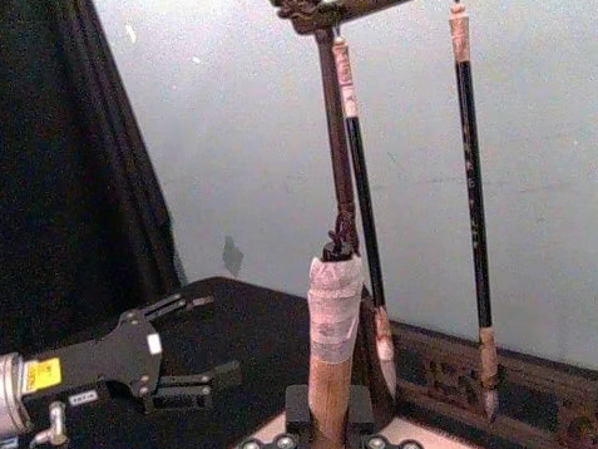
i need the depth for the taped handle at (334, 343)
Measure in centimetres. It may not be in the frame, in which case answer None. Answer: 13.0 cm
